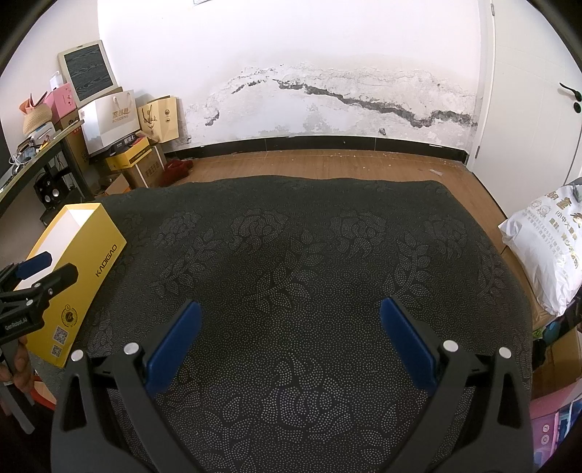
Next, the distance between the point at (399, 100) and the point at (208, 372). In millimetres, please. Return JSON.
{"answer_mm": 1663}
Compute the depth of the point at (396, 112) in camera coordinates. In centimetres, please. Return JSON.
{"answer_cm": 122.9}
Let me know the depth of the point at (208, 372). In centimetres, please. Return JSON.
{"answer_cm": 20.7}
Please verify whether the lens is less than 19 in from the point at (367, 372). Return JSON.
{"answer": true}
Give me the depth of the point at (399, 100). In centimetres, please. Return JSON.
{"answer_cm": 116.4}
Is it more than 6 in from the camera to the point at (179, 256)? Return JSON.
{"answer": true}
